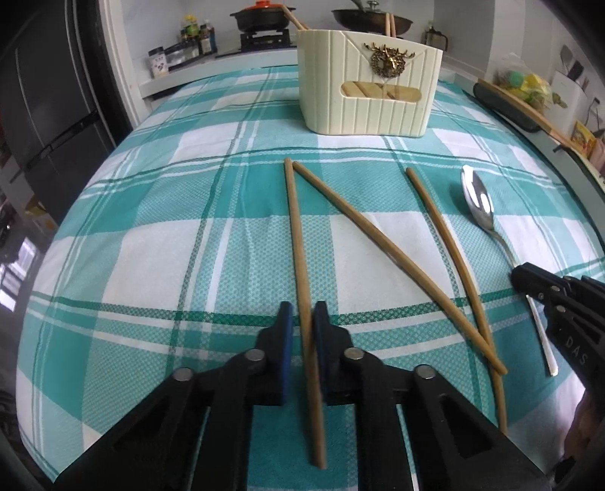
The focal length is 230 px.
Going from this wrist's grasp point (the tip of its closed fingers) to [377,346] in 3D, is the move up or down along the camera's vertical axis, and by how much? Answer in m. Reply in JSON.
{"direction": "down", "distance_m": 0.018}

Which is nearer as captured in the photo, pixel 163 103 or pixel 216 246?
pixel 216 246

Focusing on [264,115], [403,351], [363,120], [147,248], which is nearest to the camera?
[403,351]

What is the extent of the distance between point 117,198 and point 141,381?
0.208 meters

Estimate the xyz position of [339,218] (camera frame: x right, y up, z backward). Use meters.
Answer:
(0.028, 0.023, -0.168)

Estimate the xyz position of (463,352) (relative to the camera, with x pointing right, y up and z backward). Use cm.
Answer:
(9.6, -6.1, -10.4)

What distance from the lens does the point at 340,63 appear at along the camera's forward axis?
0.568ft

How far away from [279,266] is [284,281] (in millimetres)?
12

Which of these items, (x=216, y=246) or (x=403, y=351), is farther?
(x=216, y=246)

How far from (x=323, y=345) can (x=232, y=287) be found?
7.4 cm

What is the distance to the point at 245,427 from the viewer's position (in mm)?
49

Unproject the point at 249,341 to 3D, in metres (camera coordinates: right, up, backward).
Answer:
(-0.028, -0.050, -0.119)

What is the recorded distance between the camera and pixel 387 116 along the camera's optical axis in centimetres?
22.5

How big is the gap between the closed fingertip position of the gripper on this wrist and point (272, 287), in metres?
0.022

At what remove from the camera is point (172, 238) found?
6.43 inches

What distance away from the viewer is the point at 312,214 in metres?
0.172

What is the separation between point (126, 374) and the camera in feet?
0.332

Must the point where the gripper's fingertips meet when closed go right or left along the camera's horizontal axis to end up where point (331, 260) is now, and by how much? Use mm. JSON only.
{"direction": "right", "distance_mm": 20}

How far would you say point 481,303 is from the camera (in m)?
0.121

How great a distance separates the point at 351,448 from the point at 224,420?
0.076m

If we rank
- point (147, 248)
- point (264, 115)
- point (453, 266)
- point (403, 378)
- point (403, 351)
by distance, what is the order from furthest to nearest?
point (264, 115) → point (147, 248) → point (453, 266) → point (403, 351) → point (403, 378)

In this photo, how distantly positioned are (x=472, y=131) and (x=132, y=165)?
1.749ft

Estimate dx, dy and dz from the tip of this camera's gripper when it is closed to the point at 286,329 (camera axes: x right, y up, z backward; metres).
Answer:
(-0.006, 0.001, 0.034)

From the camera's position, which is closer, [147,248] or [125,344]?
[125,344]

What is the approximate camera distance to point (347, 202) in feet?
0.587

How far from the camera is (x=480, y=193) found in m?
0.166

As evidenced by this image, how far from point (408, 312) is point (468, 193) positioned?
0.131 m
